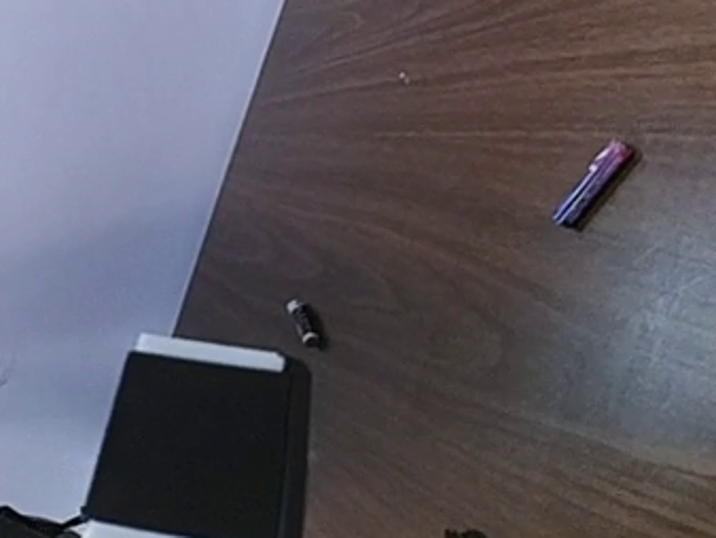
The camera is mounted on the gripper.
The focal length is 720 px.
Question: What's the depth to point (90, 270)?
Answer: 70.2 cm

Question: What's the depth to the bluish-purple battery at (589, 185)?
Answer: 29.1 cm

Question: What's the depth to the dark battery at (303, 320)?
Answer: 47.2 cm

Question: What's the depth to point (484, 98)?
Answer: 37.9 cm

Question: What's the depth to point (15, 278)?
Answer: 66.7 cm

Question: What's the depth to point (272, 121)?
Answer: 63.0 cm

